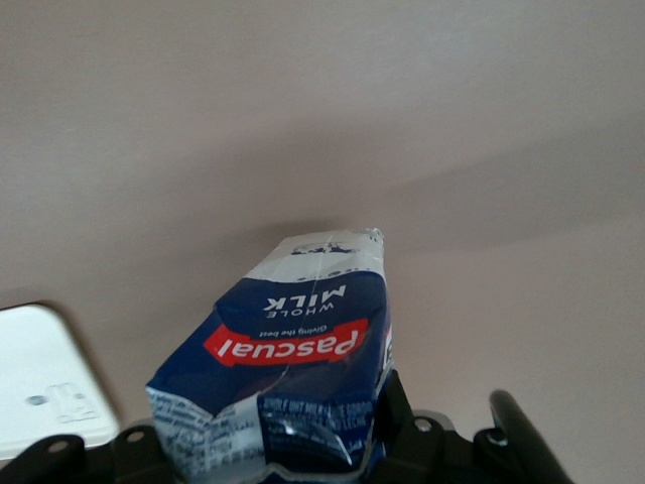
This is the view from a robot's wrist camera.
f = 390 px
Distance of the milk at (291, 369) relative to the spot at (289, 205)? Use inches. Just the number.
11.8
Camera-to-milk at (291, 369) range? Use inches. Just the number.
4.3
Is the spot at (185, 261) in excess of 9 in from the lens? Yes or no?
yes
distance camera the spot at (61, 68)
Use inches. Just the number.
14.6
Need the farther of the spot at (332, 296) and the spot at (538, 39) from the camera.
spot at (538, 39)
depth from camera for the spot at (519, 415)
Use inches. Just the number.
4.4
